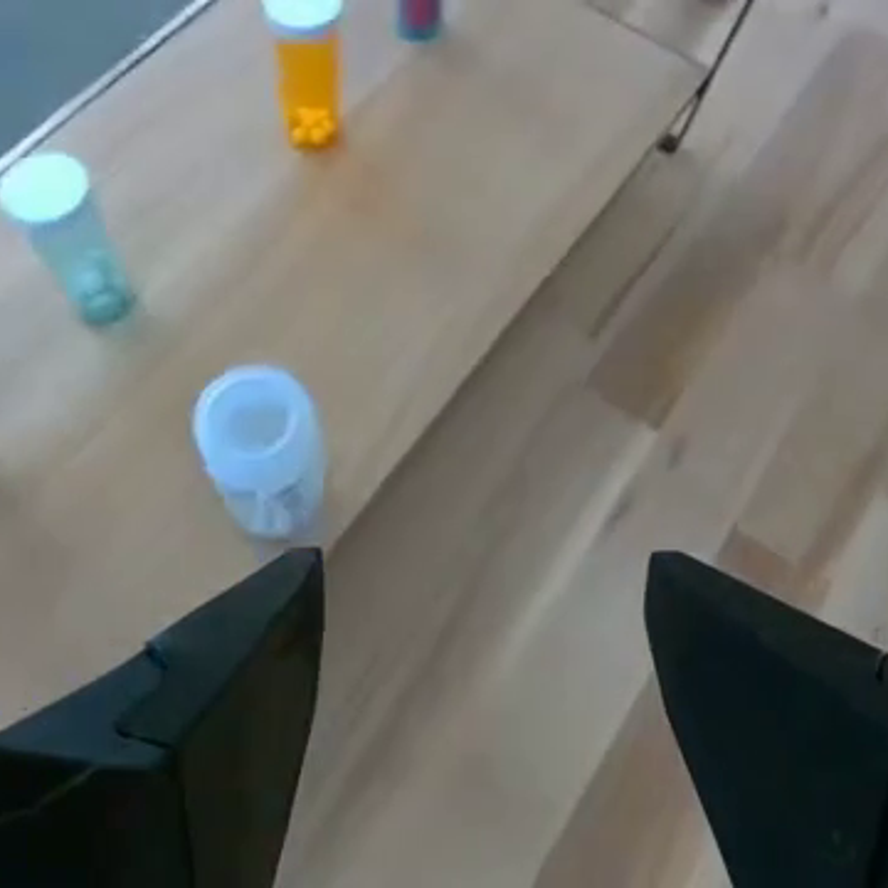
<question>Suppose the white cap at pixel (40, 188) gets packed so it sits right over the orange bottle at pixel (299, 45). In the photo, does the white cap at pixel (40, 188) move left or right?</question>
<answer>right</answer>
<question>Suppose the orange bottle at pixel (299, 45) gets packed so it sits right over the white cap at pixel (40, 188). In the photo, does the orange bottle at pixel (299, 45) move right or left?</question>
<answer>left</answer>
